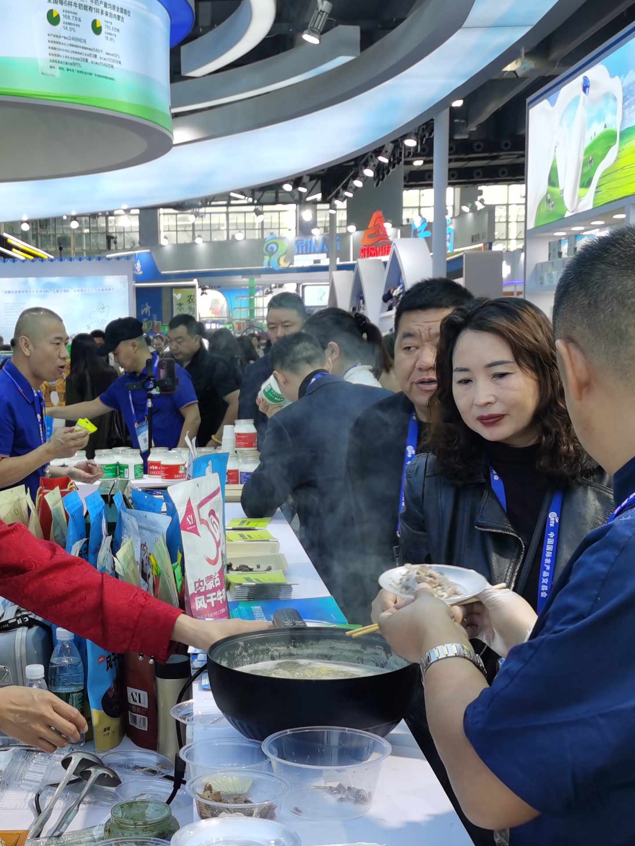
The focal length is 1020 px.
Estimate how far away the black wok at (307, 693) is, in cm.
159.6
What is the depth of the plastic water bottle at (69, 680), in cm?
215.8
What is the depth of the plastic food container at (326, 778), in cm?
157.2
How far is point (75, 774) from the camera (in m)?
1.869
